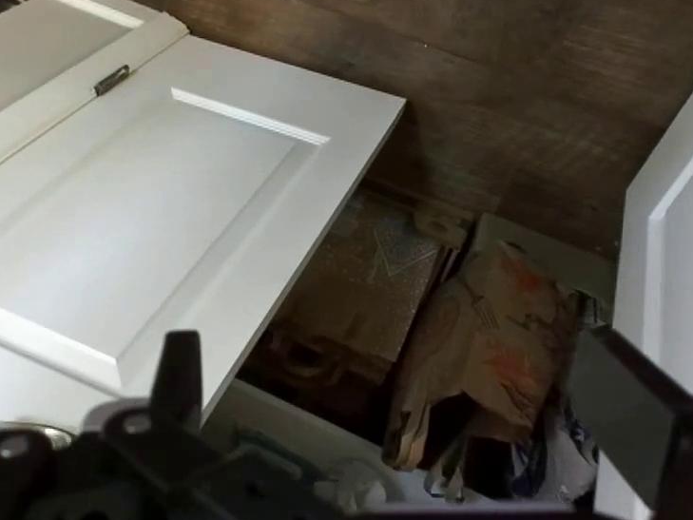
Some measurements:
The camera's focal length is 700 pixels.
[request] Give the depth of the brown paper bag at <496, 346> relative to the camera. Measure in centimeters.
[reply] 113.6 cm
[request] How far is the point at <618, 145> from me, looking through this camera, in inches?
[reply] 50.6 in
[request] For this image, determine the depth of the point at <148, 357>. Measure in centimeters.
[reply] 76.1 cm
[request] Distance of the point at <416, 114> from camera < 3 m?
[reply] yes
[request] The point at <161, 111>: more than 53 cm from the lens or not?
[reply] yes
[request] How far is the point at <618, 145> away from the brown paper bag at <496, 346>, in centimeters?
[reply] 43.3 cm
